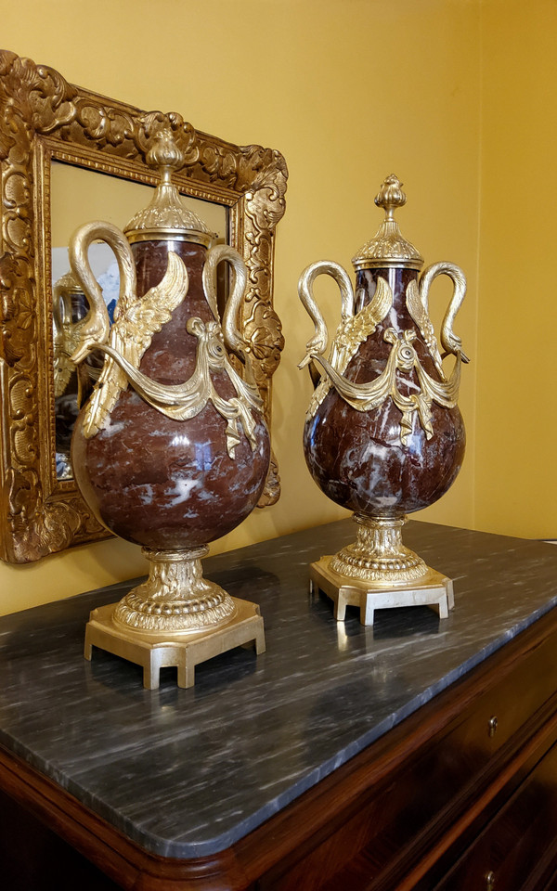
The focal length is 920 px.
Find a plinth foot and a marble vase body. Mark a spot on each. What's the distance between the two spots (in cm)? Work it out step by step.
Plinth foot: at (174, 643), depth: about 91.3 cm
Marble vase body: at (166, 451), depth: about 89.1 cm
Difference across the image: about 19.0 cm
Depth difference = 91.3 - 89.1 = 2.2 cm
Total distance = sqrt(difference across the image^2 + depth difference^2) = sqrt(19.0^2 + 2.2^2) = 19.1 cm
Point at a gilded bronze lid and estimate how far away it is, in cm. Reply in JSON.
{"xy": [167, 201], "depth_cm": 94.7}
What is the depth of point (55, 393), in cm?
111.3
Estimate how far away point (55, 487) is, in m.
1.121
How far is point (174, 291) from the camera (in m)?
0.931
